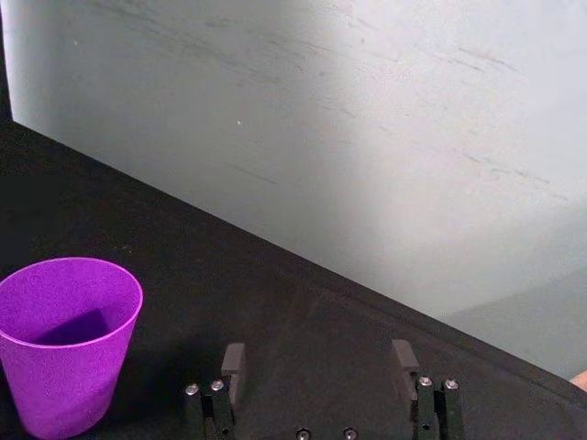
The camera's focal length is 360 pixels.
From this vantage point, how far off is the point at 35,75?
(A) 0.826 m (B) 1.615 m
A
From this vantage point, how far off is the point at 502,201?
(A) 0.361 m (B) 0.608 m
B
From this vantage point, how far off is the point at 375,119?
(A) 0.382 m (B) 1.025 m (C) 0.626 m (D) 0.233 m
C
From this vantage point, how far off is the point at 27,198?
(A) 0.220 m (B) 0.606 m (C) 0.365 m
C
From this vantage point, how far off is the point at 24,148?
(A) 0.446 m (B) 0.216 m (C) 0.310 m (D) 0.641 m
A
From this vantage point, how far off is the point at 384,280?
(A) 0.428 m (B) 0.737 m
B
